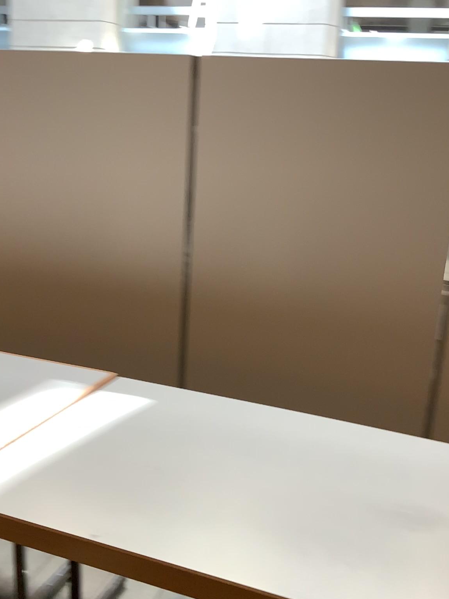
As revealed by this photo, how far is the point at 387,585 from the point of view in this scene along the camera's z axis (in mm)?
1225

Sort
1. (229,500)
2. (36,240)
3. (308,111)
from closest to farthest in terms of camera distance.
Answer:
(229,500) → (308,111) → (36,240)

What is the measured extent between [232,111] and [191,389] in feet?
4.49

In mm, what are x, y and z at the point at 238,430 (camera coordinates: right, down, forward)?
(41, 395, 1877)

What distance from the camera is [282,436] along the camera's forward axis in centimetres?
185

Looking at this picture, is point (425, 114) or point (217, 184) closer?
point (425, 114)

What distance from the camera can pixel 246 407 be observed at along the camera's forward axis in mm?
2055

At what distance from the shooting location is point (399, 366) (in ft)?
9.24

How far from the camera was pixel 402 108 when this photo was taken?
2.57 m

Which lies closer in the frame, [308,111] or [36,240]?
[308,111]

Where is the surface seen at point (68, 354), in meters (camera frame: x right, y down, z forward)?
(-0.84, 0.30, 3.39)

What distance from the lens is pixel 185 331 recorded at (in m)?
3.14

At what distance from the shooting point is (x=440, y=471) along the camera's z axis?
1681mm

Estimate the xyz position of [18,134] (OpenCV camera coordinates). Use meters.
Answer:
(-1.05, -0.84, 3.22)

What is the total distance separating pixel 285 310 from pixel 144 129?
1.09 metres

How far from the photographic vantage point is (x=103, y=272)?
3218mm

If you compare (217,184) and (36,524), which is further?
(217,184)

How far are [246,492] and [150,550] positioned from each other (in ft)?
1.05

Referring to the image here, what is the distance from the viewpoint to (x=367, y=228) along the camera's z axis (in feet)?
8.96

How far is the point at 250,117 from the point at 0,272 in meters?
1.62

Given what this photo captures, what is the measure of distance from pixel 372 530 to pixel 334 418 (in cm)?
154

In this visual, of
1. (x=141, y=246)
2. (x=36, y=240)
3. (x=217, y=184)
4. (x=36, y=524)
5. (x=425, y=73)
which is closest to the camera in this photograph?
(x=36, y=524)

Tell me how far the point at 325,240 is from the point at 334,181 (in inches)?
10.4
